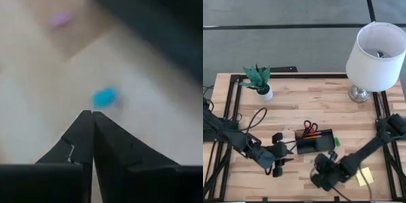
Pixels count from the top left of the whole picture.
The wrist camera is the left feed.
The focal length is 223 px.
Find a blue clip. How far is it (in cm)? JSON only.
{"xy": [104, 98], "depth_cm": 15.3}
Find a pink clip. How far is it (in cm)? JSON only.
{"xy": [60, 20], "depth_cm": 18.1}
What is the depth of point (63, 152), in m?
0.06
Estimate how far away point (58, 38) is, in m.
0.18
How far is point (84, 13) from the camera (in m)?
0.18
